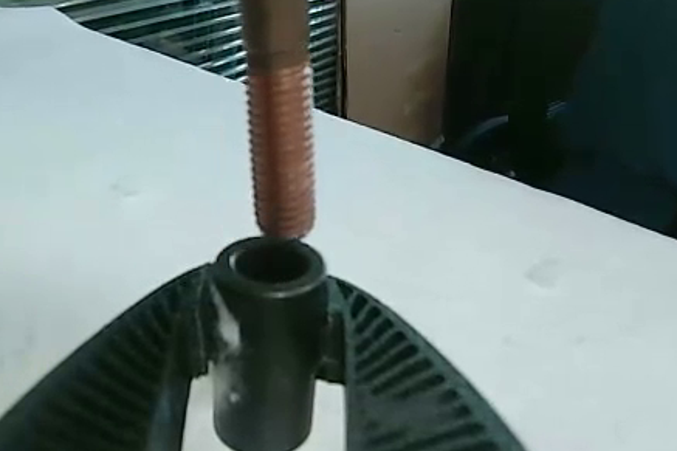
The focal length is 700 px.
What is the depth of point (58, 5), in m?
0.815
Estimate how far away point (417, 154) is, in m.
0.486
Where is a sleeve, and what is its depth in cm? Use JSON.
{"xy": [270, 363], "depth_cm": 12.1}
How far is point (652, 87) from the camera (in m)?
0.436
